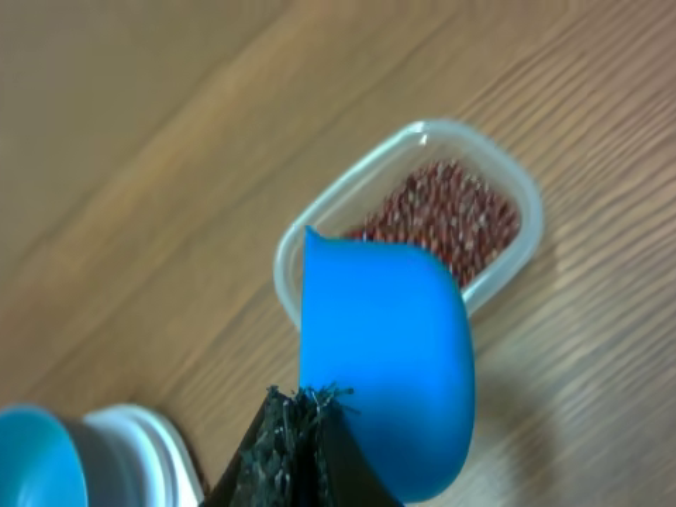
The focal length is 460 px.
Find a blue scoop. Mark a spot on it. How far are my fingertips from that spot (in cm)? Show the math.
Where the fingertips would meet: at (311, 418), depth ≈ 9.5 cm
Blue scoop: at (387, 347), depth ≈ 11.1 cm
Forward = object depth - fingertip depth = 11.1 - 9.5 = 1.6 cm
Right of the fingertips ≈ 1.8 cm
Down from the fingertips ≈ -1.1 cm
Total distance = √(forward² + right² + down²) = √(1.6² + 1.8² + (-1.1)²) = 2.6 cm
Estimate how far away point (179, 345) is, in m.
0.407
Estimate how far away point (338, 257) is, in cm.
13.0
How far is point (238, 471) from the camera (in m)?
0.062
